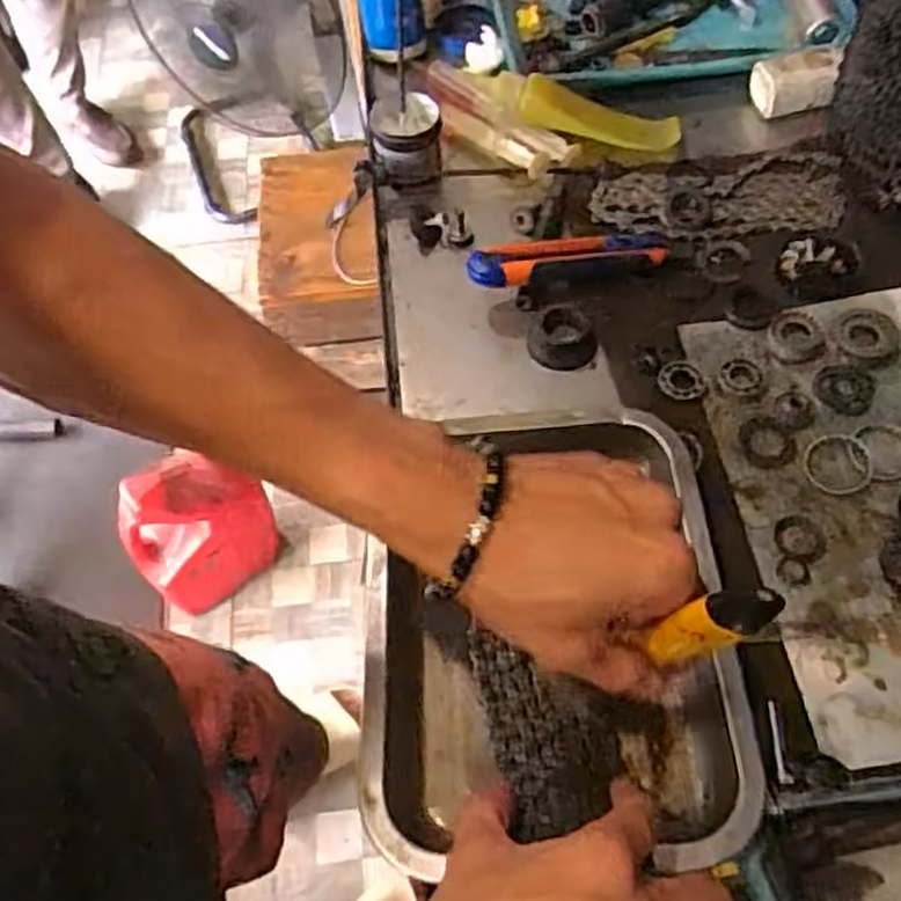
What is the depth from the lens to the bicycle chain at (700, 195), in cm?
64.2
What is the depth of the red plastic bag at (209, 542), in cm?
136.4
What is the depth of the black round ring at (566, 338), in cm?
59.1
